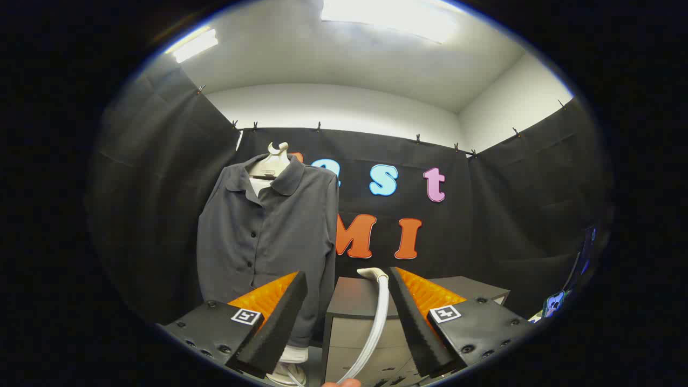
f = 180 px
1. the depth at the dark-topped cabinet seen at x=349, y=301?
39.7 centimeters
2. Tell me if the dark grey button-front shirt seen at x=265, y=236 is farther away than the spot at pixel x=476, y=275. Write 1 for yes and 0 for no.
0
3. Determine whether the spot at pixel x=224, y=202 is positioned farther from the camera than the spot at pixel x=431, y=196. Write 1 for yes and 0 for no.
0
4. distance from the dark grey button-front shirt seen at x=265, y=236 to the dark-topped cabinet seen at x=349, y=301?
31.0 centimeters
